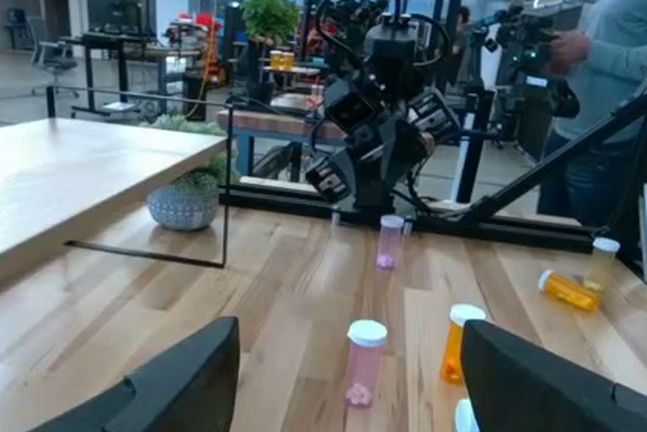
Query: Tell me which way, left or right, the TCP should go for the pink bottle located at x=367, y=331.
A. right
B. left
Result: A
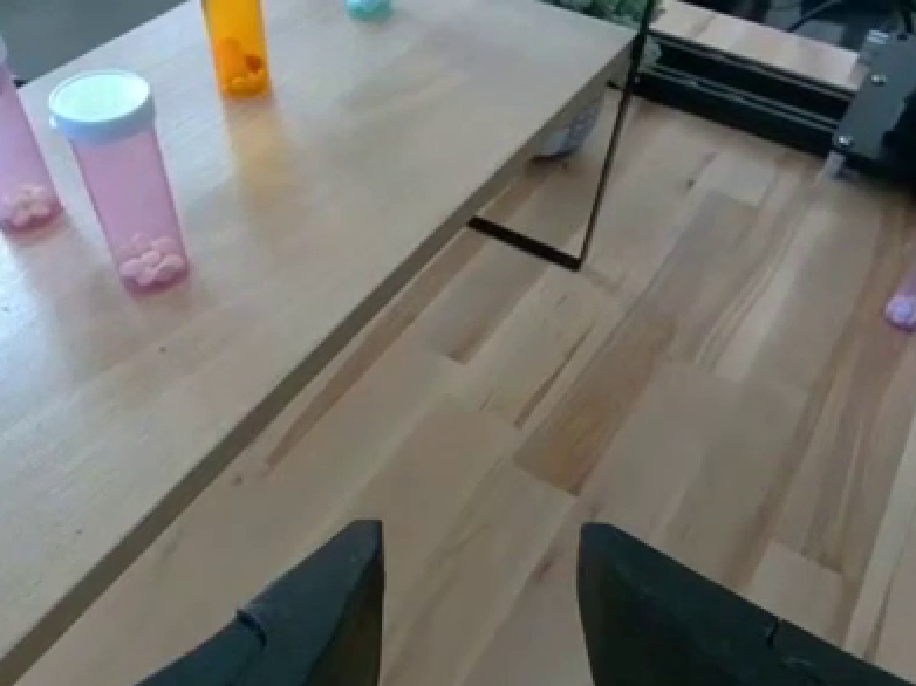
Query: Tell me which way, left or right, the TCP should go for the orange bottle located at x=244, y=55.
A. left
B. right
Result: A
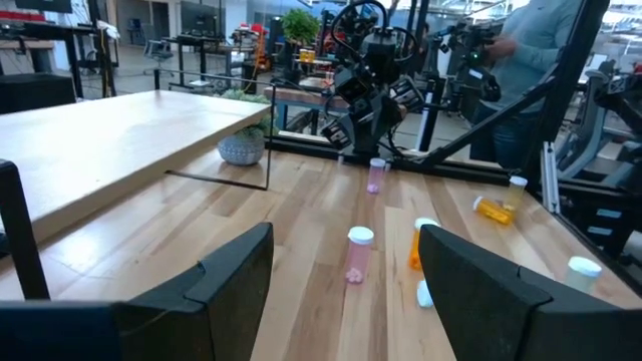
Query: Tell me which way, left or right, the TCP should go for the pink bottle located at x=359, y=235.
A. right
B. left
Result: A
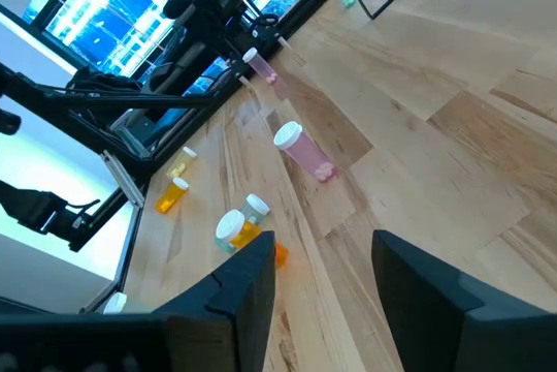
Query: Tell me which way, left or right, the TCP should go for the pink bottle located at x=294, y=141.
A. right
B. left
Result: B
